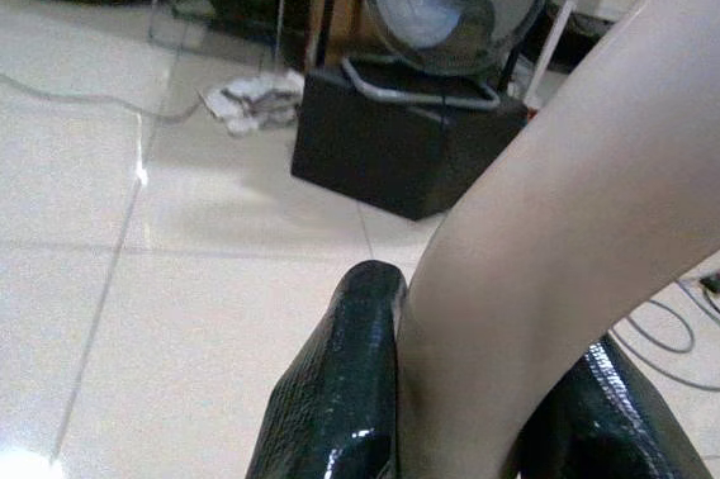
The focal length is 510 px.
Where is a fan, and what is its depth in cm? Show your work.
Location: (454, 0)
Edge pixels: (369, 10), (531, 23)
Apparent size = √((531 − 369)² + (23 − 10)²) = 163 px
Real size ≈ 37.7 cm
Distance = focal length × real size ÷ apparent size = 510 × 37.7 ÷ 163 = 118.0 cm
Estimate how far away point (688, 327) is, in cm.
125.1
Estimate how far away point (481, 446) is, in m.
0.066
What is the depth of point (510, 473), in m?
0.071
